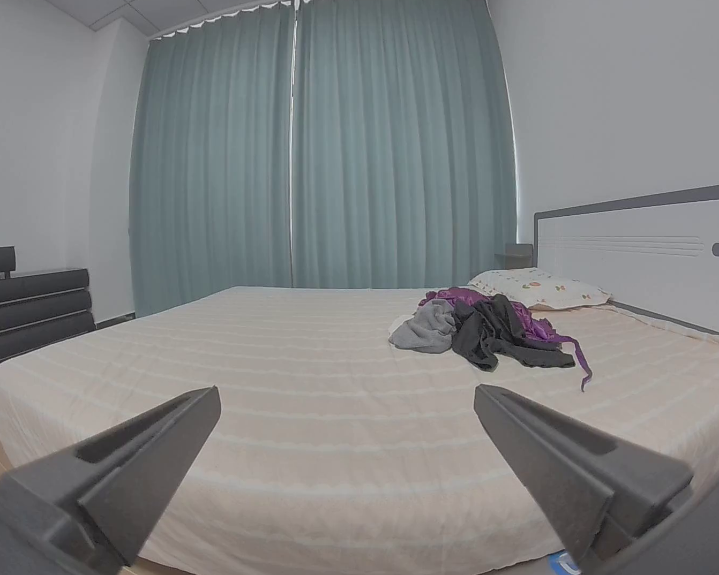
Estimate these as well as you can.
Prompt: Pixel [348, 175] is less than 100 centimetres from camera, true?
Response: Nope.

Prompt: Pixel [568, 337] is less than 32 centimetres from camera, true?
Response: Nope.

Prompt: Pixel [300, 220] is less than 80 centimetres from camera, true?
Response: Nope.

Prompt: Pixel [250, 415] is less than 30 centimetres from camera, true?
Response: Nope.

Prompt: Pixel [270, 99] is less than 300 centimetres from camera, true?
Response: Yep.

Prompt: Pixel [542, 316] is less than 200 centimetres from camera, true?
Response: Yep.

